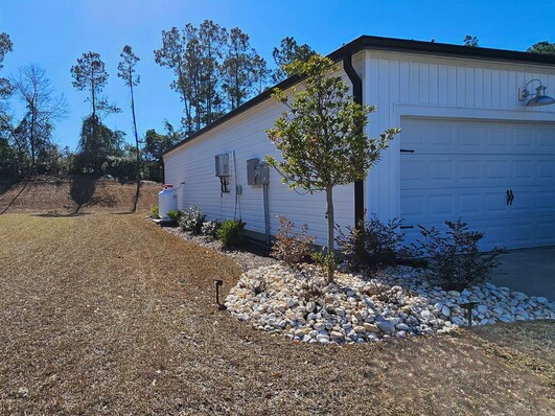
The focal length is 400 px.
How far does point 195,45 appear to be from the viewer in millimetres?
31161

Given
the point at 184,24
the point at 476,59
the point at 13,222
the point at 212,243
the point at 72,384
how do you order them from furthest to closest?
the point at 184,24, the point at 13,222, the point at 212,243, the point at 476,59, the point at 72,384

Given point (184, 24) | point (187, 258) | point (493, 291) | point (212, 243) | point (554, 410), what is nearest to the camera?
point (554, 410)

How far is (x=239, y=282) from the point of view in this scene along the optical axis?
5118 millimetres

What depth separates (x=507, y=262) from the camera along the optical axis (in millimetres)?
5575

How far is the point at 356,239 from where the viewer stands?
193 inches

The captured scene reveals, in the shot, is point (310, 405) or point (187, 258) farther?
point (187, 258)

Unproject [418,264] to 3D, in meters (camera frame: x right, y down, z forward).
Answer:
(1.89, 0.76, 5.24)

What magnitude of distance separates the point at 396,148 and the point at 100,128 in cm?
2930

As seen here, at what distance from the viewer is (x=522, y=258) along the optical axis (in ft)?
19.0

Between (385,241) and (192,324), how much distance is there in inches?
98.3

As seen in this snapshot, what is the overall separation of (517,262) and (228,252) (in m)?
4.95

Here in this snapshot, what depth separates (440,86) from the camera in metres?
5.77

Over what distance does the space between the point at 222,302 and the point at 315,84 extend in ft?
8.48

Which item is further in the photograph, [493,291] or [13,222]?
[13,222]

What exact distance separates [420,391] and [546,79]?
6183 mm

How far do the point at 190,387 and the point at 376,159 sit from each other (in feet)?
10.1

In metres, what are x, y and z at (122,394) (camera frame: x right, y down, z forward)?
(-0.93, 1.13, 2.44)

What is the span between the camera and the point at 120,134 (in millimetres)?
32404

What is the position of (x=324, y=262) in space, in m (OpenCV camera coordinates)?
(0.54, 0.63, 4.52)

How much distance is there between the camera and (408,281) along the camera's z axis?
4.51 metres

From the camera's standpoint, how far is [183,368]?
2.76m

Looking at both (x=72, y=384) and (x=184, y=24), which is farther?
(x=184, y=24)
